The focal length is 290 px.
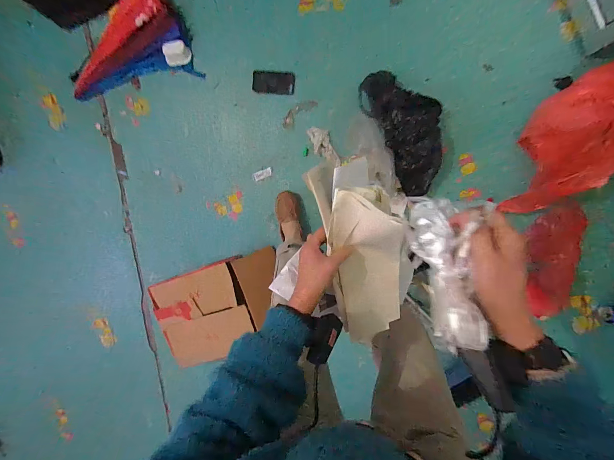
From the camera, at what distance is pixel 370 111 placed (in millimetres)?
952

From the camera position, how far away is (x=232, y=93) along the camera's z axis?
1.047m

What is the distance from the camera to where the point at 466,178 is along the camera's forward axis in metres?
1.029

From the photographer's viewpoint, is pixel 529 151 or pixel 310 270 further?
pixel 529 151

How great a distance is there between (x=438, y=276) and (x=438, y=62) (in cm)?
95.5

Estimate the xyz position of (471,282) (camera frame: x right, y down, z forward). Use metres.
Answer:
(0.179, 0.057, 0.312)

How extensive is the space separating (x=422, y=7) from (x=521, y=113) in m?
0.475

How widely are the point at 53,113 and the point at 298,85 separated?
0.944m

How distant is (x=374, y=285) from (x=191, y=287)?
2.776 feet

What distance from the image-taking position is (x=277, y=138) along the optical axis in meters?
1.072

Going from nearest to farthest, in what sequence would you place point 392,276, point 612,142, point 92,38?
point 392,276, point 612,142, point 92,38

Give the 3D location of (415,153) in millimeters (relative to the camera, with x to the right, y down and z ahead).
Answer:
(349, -244, 921)

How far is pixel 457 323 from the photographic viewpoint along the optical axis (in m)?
0.273

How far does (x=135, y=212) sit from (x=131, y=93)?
0.449m

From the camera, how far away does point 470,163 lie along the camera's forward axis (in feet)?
3.316

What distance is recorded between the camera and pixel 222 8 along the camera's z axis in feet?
3.208

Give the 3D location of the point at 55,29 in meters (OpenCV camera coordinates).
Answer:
(-0.910, -0.724, 1.038)

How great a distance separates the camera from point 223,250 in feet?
3.973

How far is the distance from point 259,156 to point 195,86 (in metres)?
0.335

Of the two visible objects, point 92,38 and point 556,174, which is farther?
point 92,38

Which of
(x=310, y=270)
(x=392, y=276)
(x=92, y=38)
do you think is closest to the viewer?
(x=310, y=270)

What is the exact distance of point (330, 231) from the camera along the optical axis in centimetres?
42.7

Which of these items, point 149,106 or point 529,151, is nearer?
point 529,151
